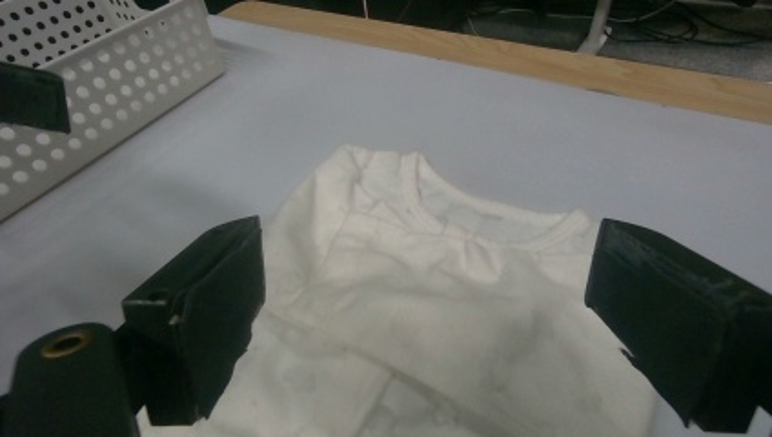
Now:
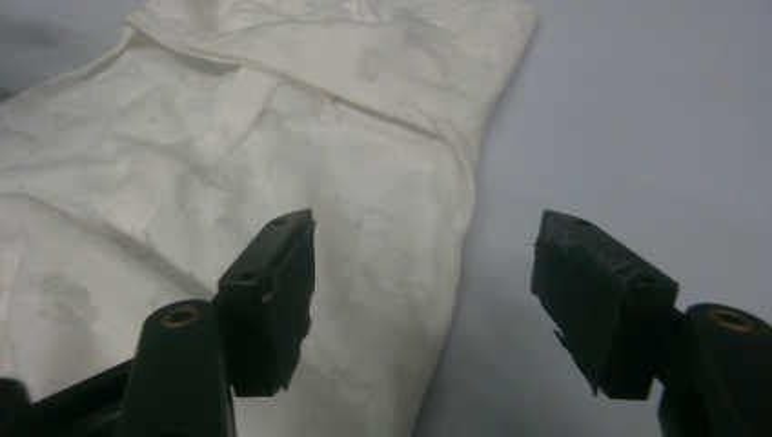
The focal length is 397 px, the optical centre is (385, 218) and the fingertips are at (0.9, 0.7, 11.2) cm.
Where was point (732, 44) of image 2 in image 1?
out of view
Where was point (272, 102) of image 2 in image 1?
[384, 399]
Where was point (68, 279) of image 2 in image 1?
out of view
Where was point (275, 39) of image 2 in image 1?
[389, 322]
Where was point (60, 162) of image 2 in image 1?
out of view
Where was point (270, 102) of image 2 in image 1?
[382, 399]
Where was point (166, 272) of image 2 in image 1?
out of view
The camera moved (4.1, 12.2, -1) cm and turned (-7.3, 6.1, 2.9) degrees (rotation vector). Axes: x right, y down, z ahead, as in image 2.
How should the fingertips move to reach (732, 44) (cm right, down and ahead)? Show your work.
Match in image 1: out of view, so can't triangulate
Depth by eye ≈ 22.4 cm
Right of the camera = (x − centre x) × depth ÷ focal length = (732 − 385) × 22.4 ÷ 397 = 19.6 cm
Down from the camera = (y − centre y) × depth ÷ focal length = (44 − 218) × 22.4 ÷ 397 = -9.8 cm
Offset = (right, down, depth) − fingertips = (19.6, -9.8, 22.4) − (0.9, 0.7, 11.2) = (18.7, -10.5, 11.2) cm
Is that point where the fingertips would close? no
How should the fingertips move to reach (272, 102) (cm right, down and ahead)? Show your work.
Match in image 1: (384, 399)
Lens distortion: small
With the camera's turn undone = (384, 399) rotated by (7.3, -6.1, -2.9) degrees = (350, 342)
Shift in y = 342 − 102 = 240 px
Pixels from centre = 342 − 218 = 124 px
Depth = (focal length × move down − pixels from centre × move ahead) ÷ shift = (397 × 12.2 − 124 × (-1)) ÷ 240 = (4843.4 − (-124)) ÷ 240 = 4967.4 ÷ 240 = 20.7 cm
Right of the camera = (x − centre x) × depth ÷ focal length = (272 − 385) × 20.7 ÷ 397 = -5.9 cm
Down from the camera = (y − centre y) × depth ÷ focal length = (102 − 218) × 20.7 ÷ 397 = -6.0 cm
Offset = (right, down, depth) − fingertips = (-5.9, -6.0, 20.7) − (0.9, 0.7, 11.2) = (-6.8, -6.7, 9.5) cm
Is that point where the fingertips would close? no
